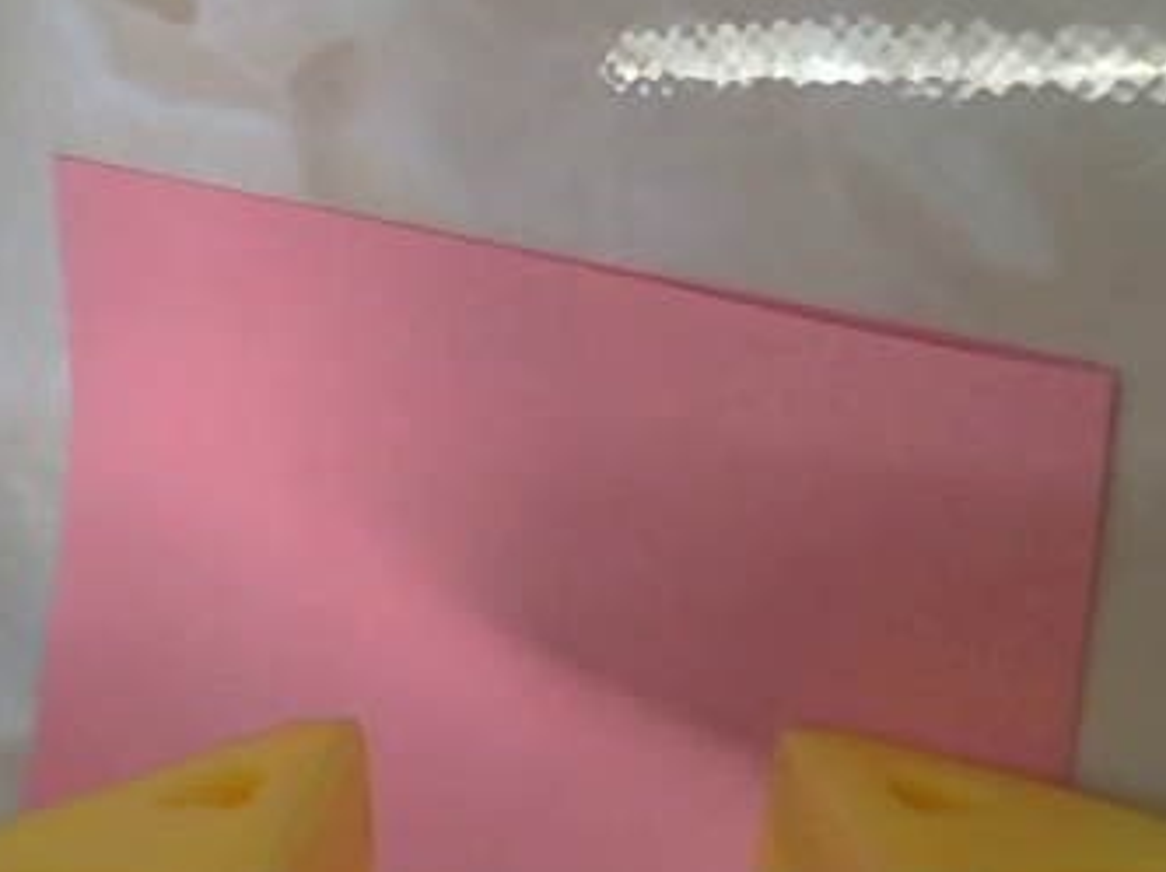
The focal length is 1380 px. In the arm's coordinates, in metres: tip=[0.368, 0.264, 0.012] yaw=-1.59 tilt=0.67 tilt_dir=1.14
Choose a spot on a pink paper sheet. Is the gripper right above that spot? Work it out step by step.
Pink paper sheet: pixel (572, 527)
Spot straight below the gripper: (640, 742)
Offset right in the picture ≈ -0.006 m
Offset up in the picture ≈ 0.015 m
Picture right, in the arm's axes = (cos(yaw), sin(yaw)) = (cos(-1.59), sin(-1.59)) = (-0.019, -1.000)
Picture up, in the arm's axes = (-sin(yaw), cos(yaw)) = (1.000, -0.019)
Move = offset right × picture right + offset up × picture up = -0.006 × (-0.019, -1.000) + 0.015 × (1.000, -0.019) = (0.015, 0.006) m
Goal = tip + move = (0.368, 0.264) + (0.015, 0.006) = (0.383, 0.270) m
Distance to move = √(0.015² + 0.006²) = 0.016 m
Lined up (within 0.02 m)? 0.016 < 0.02, so yes
